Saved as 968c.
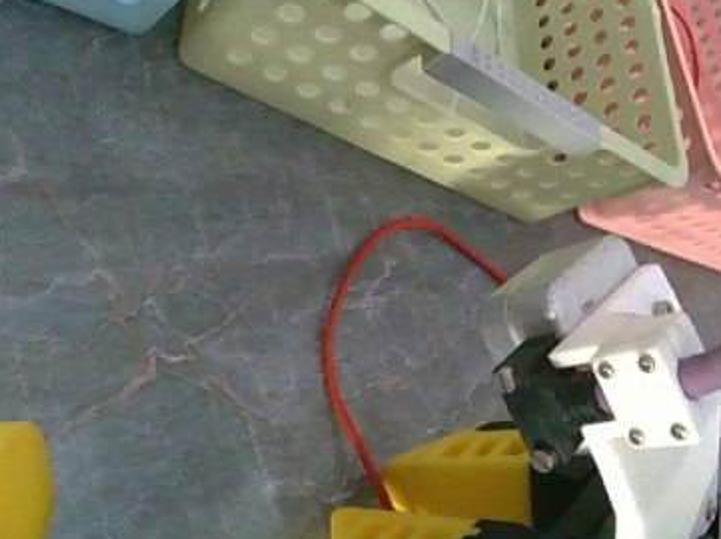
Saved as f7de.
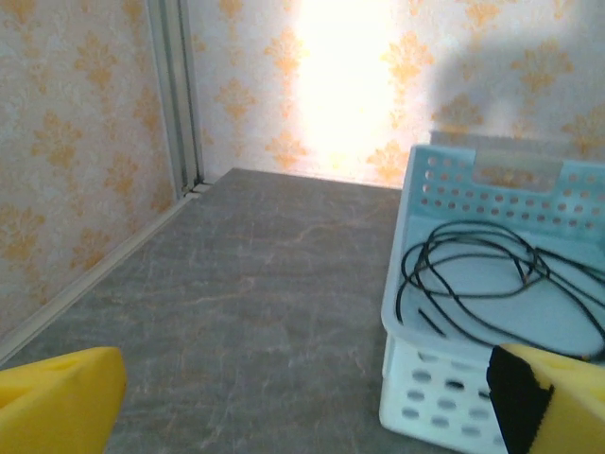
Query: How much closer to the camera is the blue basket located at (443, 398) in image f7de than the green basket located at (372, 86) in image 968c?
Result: 10.7 cm
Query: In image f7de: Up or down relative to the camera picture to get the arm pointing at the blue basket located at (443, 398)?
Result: down
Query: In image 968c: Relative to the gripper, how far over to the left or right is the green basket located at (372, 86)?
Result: left 1.5 cm
